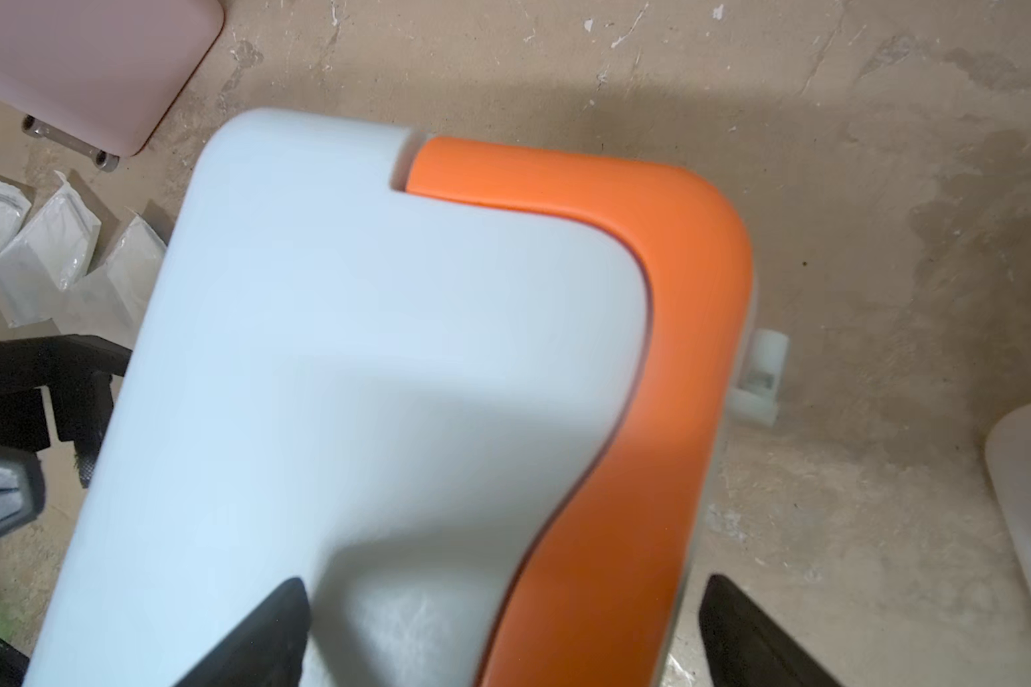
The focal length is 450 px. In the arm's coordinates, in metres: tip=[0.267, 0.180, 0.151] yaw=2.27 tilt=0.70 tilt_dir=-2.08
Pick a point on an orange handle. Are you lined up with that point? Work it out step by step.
Orange handle: pixel (695, 363)
Going straight down, the gripper lands at: (504, 603)
Error right in the picture ≈ 0.039 m
Error up in the picture ≈ 0.045 m
Picture right, in the arm's axes = (cos(yaw), sin(yaw)) = (cos(2.27), sin(2.27)) = (-0.644, 0.765)
Picture up, in the arm's axes = (-sin(yaw), cos(yaw)) = (-0.765, -0.644)
Move = error right × picture right + error up × picture up = 0.039 × (-0.644, 0.765) + 0.045 × (-0.765, -0.644) = (-0.060, 0.001) m
New position = tip + move = (0.267, 0.180) + (-0.060, 0.001) = (0.207, 0.181) m
Distance to move = √((-0.060)² + 0.001²) = 0.060 m
Lined up (within 0.02 m)? 0.060 ≥ 0.02, so no
